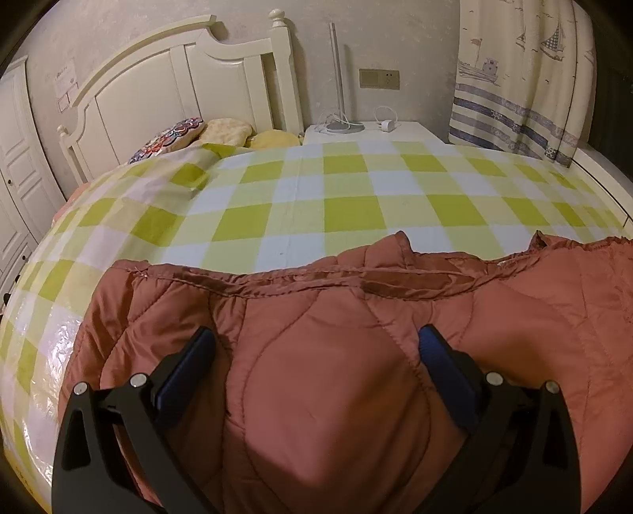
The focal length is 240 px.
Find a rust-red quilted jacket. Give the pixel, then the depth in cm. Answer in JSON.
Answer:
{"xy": [356, 336], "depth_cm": 11.6}

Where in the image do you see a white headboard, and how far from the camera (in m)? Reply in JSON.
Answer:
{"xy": [178, 87], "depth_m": 0.778}

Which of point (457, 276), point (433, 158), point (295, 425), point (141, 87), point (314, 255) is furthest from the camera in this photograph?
point (141, 87)

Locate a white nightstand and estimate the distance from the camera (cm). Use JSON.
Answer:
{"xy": [368, 133], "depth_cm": 82.7}

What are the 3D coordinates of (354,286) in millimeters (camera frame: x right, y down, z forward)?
(23, 16, 144)

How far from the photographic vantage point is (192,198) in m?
0.306

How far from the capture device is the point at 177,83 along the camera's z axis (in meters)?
0.762

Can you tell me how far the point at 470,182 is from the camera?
270mm

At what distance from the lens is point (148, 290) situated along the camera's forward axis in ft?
0.415

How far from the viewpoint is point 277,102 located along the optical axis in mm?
893

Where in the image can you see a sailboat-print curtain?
(522, 79)

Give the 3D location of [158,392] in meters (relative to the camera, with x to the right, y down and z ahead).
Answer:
(-0.055, 0.046, 0.062)

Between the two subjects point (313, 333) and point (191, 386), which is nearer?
point (191, 386)

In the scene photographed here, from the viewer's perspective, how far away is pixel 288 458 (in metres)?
0.076

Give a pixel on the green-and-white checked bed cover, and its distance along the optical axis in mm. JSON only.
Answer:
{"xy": [317, 198], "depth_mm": 268}

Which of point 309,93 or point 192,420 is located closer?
point 192,420

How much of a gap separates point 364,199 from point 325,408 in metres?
0.217

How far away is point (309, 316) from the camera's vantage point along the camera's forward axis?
12.9cm

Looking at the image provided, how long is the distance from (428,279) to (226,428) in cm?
14.5

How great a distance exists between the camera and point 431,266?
161mm

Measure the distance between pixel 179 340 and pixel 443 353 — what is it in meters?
0.131

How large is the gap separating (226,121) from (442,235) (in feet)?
3.275
